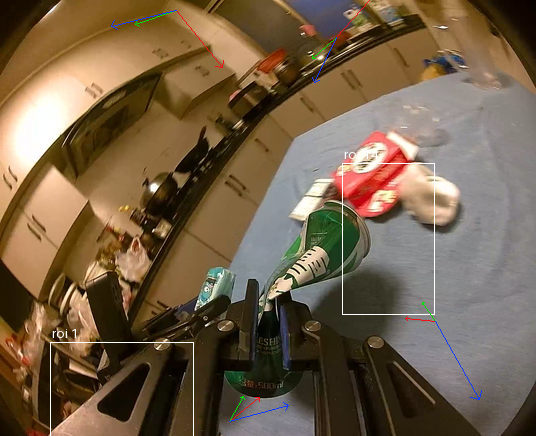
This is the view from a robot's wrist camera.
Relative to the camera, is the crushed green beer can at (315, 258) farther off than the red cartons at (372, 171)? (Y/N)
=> N
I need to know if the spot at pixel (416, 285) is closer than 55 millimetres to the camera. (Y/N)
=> N
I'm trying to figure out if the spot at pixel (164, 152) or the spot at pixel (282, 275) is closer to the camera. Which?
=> the spot at pixel (282, 275)
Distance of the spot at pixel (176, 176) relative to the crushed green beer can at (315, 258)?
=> approximately 1450 millimetres
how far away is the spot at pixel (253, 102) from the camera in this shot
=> approximately 1392 millimetres
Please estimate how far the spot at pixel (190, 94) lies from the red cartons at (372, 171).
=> approximately 1646 millimetres
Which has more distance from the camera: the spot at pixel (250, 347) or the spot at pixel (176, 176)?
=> the spot at pixel (176, 176)
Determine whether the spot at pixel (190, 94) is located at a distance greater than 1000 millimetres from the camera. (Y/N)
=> Y
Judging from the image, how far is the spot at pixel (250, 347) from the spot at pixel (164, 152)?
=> approximately 1711 millimetres
